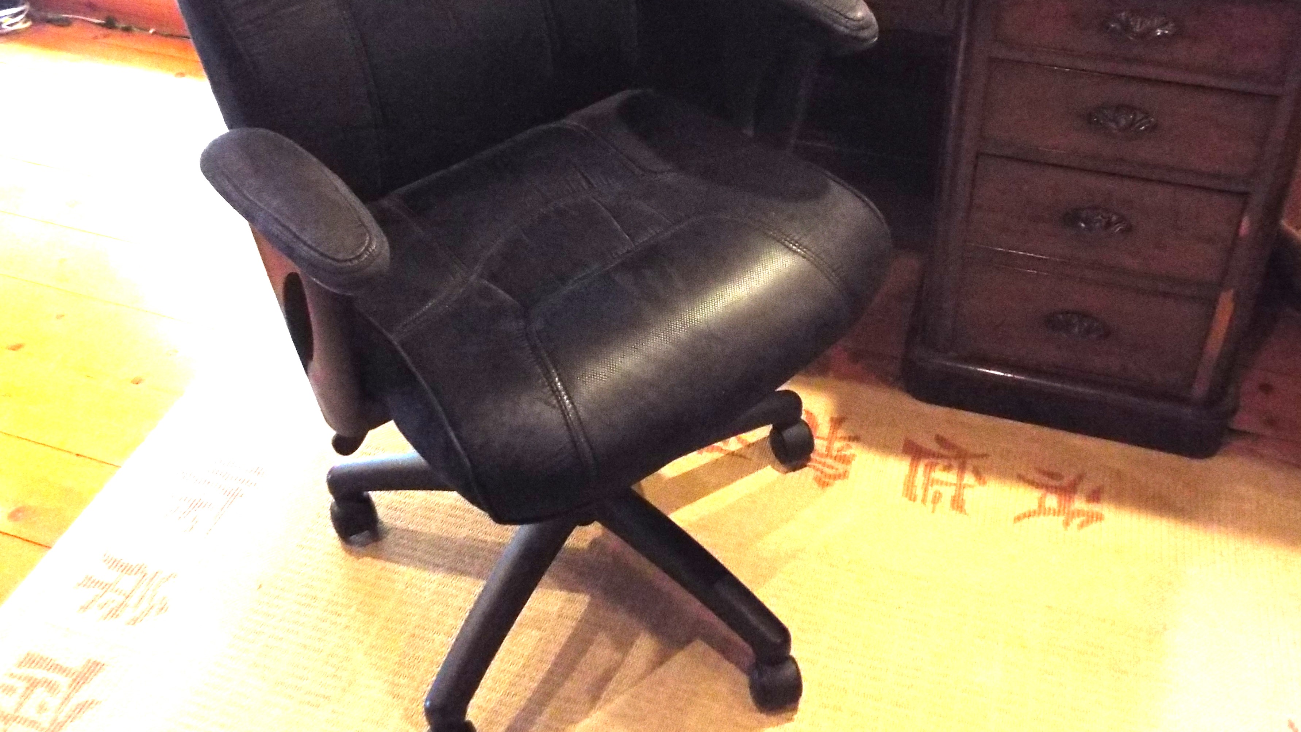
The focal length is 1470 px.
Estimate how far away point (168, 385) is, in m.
2.022
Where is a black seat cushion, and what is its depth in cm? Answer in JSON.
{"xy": [608, 299], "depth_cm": 145.1}
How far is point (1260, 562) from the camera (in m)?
1.786
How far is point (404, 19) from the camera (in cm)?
156.8
